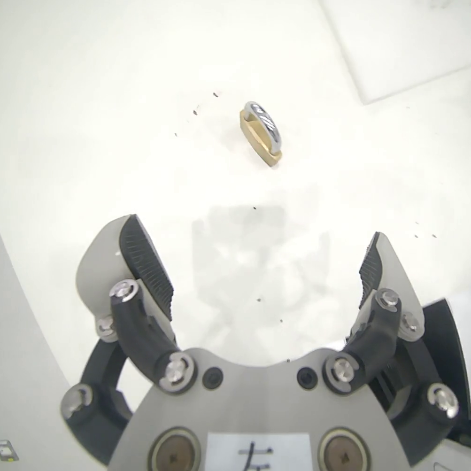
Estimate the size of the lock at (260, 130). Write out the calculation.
Physical size ≈ 5.0 cm
Edge pixels: (244, 106), (280, 159)
Size in pixels = √((280 − 244)² + (159 − 106)²) = 64 px
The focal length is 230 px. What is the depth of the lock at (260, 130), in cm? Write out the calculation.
Depth = focal length × physical size ÷ size in pixels = 230 × 5.0 ÷ 64 = 18.0 cm
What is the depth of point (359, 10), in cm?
19.5
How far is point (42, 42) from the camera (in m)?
0.18
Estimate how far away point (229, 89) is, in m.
0.20
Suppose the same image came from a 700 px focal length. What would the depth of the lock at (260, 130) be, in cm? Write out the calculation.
Depth = focal length × physical size ÷ size in pixels = 700 × 5.0 ÷ 64 = 54.7 cm
